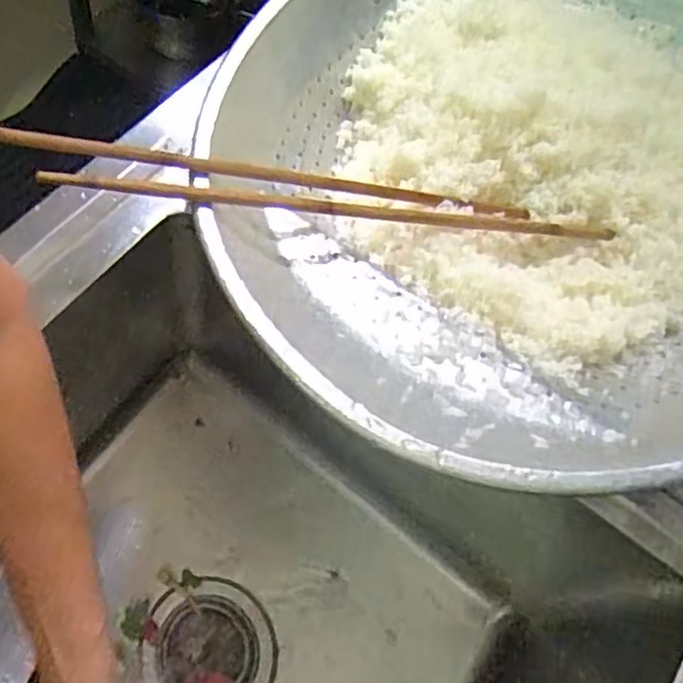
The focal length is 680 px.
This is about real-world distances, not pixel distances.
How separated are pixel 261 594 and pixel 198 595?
0.056m

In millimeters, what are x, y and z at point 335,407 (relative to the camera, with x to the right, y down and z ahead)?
(-5, 35, 389)

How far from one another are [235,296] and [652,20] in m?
0.516

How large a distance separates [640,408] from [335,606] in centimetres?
31.4

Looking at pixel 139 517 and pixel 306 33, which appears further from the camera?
pixel 139 517

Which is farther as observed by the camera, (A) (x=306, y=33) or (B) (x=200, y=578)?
(B) (x=200, y=578)

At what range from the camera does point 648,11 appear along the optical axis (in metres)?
0.653

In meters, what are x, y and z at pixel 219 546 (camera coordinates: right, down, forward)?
(-0.113, 0.183, 0.640)

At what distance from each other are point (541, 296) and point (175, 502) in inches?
14.57

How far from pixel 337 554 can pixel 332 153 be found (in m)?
0.357

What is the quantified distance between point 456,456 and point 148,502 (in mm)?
353

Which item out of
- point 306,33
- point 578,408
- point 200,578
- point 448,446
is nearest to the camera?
point 448,446

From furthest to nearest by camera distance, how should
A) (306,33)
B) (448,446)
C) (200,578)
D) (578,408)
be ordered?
(200,578)
(306,33)
(578,408)
(448,446)

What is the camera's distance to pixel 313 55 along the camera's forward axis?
0.540 m

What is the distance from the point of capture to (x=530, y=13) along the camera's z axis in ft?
2.009

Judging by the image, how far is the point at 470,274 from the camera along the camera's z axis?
482 millimetres

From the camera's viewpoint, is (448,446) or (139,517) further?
(139,517)

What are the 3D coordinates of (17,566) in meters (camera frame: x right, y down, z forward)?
(-0.183, 0.126, 0.382)

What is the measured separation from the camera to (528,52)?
57.3 cm

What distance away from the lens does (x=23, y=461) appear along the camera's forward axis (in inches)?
13.18

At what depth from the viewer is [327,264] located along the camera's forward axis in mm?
472

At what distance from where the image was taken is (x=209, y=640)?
24.30 inches

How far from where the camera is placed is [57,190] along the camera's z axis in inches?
17.56
